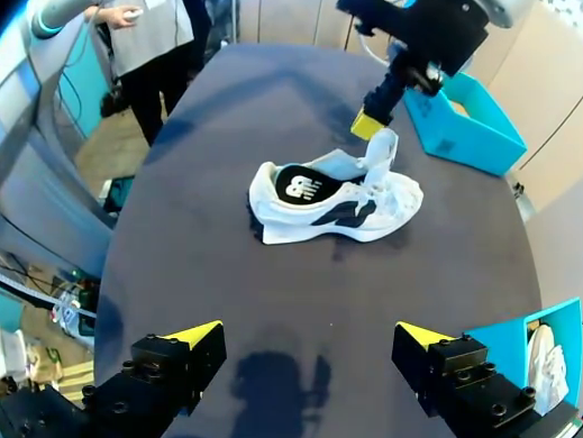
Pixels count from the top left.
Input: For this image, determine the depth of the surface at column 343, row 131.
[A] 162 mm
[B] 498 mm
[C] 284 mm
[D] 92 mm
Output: B
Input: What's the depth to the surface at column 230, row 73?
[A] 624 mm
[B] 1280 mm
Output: A
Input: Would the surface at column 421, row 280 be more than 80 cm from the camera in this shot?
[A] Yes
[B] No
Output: B
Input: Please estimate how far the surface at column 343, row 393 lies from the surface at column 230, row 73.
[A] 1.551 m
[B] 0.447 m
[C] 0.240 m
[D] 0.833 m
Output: D
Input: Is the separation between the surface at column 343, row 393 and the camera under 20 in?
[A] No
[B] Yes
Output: B
